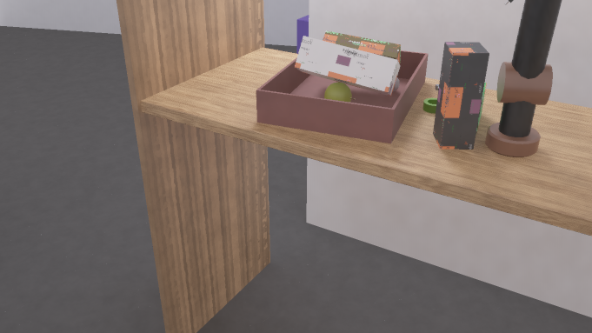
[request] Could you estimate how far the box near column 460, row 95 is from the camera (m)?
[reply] Roughly 1.10 m from the viewpoint.
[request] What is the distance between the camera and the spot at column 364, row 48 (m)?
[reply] It's 1.36 m away.
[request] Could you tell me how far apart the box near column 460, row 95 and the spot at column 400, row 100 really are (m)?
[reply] I get 0.13 m.
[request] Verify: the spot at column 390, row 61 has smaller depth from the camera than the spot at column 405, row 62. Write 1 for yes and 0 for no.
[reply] 1
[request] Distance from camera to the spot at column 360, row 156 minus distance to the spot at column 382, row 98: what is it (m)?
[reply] Something like -0.26 m.
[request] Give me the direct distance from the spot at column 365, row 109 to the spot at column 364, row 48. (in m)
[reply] It comes to 0.26 m.
